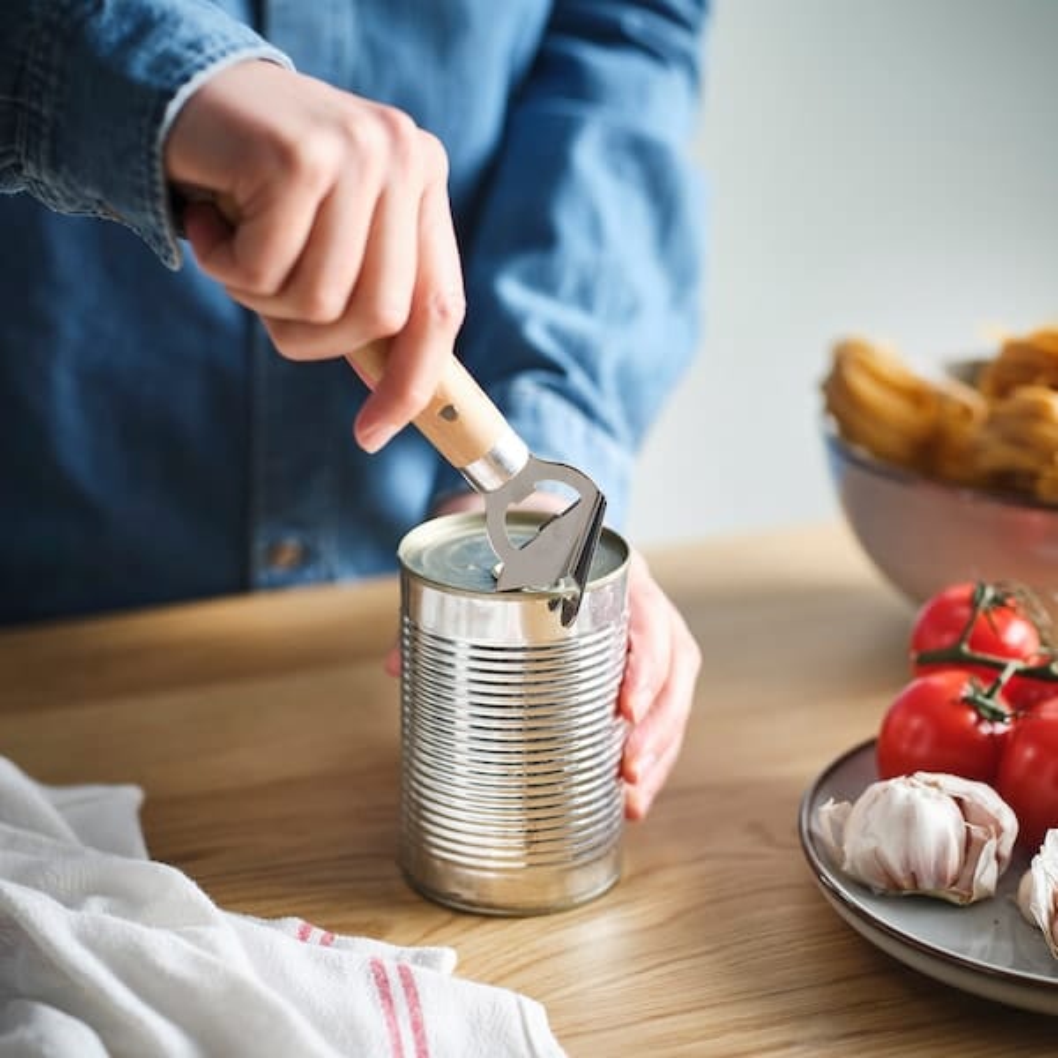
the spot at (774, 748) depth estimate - 95.2 centimeters
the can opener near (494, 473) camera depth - 79.3 centimeters
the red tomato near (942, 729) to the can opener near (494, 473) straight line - 17.9 centimeters
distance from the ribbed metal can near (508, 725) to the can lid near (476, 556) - 6.0 centimeters
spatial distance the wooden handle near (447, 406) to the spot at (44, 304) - 35.7 centimeters
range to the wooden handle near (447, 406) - 77.4 centimeters
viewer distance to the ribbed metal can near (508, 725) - 80.0 centimeters
